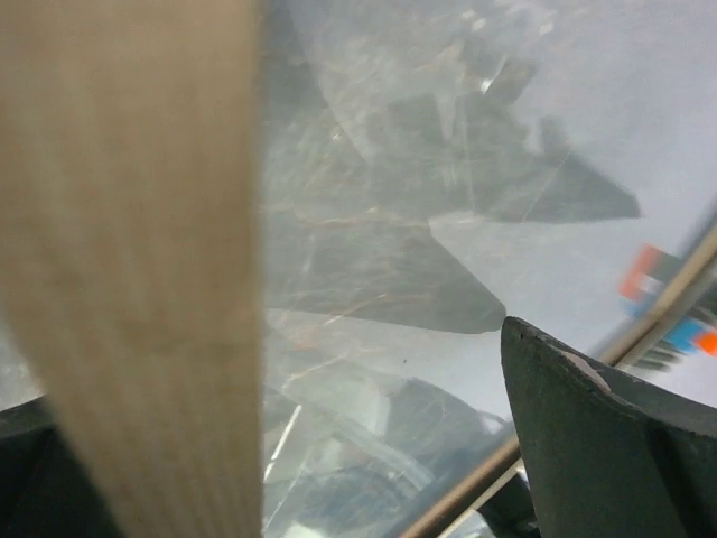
> what is distance of pixel (x=275, y=122) to the camera
(in centimeters) Answer in a sentence.
It's 14.9 centimetres away.
> what is distance of pixel (x=448, y=358) to the camera
(in centimeters) Answer in a sentence.
It's 31.3 centimetres away.
> what is distance of pixel (x=352, y=358) to the camera
(in centimeters) Answer in a sentence.
It's 26.1 centimetres away.
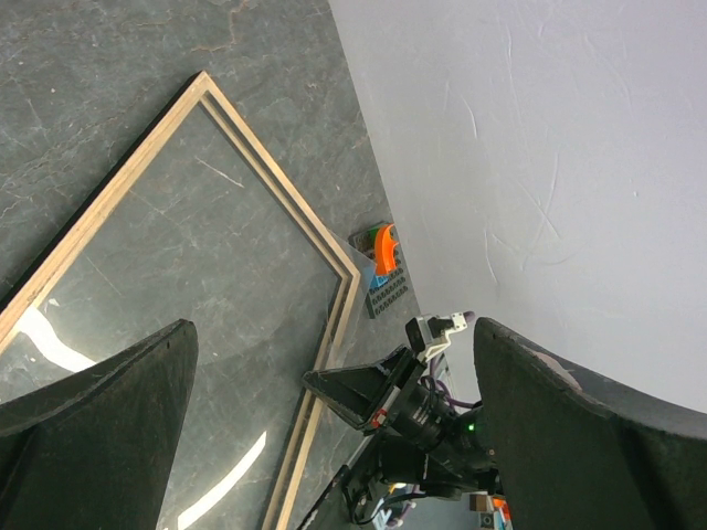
> what is distance of pixel (x=231, y=101) to the camera
(in centimeters) Answer in a sentence.
It's 53.2 centimetres away.
> what is distance of pixel (x=504, y=239) to the camera
(in centimeters) Answer in a sentence.
It's 80.7 centimetres away.
> what is distance of pixel (x=189, y=105) to the camera
(in centimeters) Answer in a sentence.
It's 45.1 centimetres away.
